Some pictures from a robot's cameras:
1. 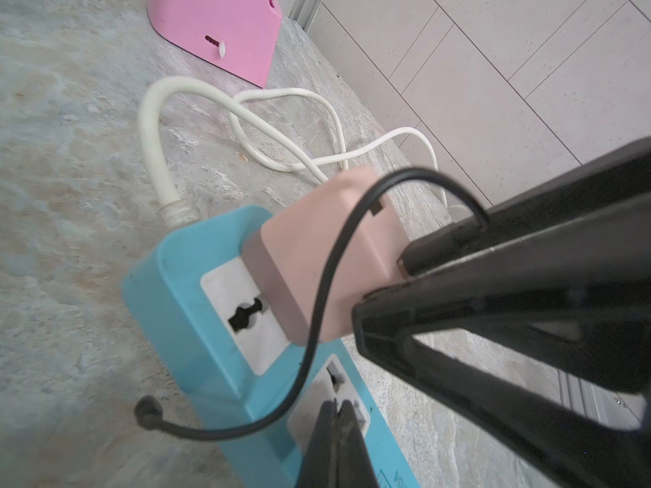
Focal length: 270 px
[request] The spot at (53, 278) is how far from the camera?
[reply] 11.3 centimetres.
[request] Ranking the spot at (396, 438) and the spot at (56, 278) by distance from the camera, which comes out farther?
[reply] The spot at (396, 438).
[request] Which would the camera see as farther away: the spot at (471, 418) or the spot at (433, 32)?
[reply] The spot at (433, 32).
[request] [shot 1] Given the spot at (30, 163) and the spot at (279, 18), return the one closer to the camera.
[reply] The spot at (30, 163).
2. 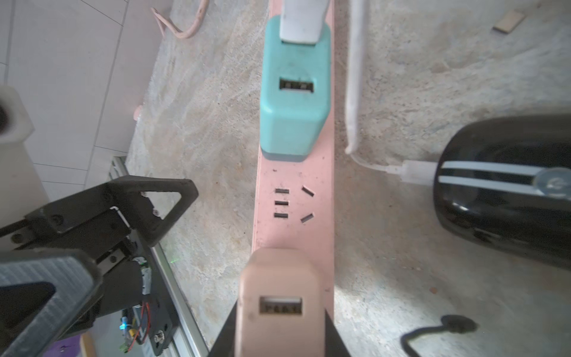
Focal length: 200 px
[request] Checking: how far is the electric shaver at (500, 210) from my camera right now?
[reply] 8.1 centimetres.
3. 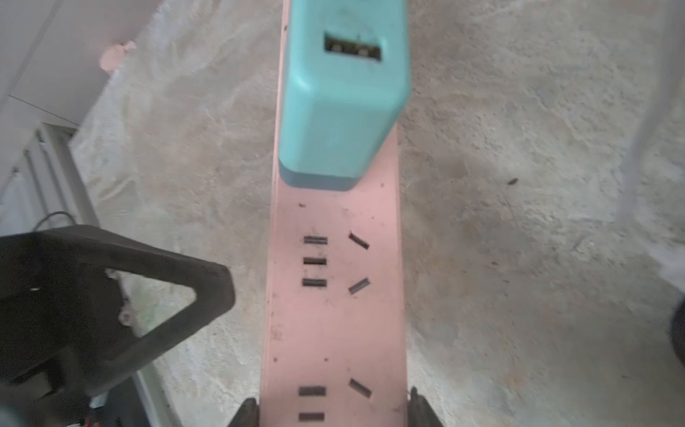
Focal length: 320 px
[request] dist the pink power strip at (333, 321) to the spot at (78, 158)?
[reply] 40.6 centimetres.
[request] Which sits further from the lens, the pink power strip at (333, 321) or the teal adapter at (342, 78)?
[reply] The pink power strip.
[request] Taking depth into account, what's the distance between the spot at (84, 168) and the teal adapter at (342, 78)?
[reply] 39.8 centimetres.
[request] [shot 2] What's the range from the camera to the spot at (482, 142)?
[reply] 8.4 centimetres.
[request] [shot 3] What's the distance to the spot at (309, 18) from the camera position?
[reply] 7.0 centimetres.
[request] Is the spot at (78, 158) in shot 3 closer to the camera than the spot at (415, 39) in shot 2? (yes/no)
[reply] No.
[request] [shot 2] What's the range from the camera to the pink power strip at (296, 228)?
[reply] 10.5 centimetres.
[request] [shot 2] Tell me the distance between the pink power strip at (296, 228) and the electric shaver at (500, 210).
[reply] 8.5 centimetres.
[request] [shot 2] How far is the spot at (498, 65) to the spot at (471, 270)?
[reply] 10.2 centimetres.
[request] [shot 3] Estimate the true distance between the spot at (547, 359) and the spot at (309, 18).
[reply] 16.4 centimetres.
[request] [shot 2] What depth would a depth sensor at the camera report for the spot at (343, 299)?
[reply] 14.4 centimetres.
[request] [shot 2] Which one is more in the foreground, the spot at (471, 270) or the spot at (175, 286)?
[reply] The spot at (471, 270).
